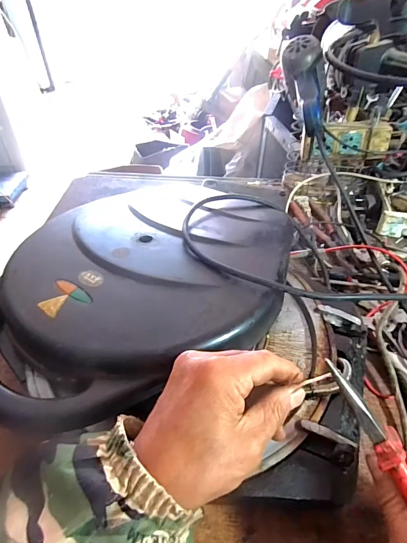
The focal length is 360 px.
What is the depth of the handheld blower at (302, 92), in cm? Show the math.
Edge pixels: (298, 36), (313, 137)
Real span ≈ 14.9 cm
Apparent span = √((313 − 298)² + (137 − 36)²) = 102 px
Distance from the camera = focal length × real span / apparent span = 360 × 14.9 / 102 = 52.6 cm
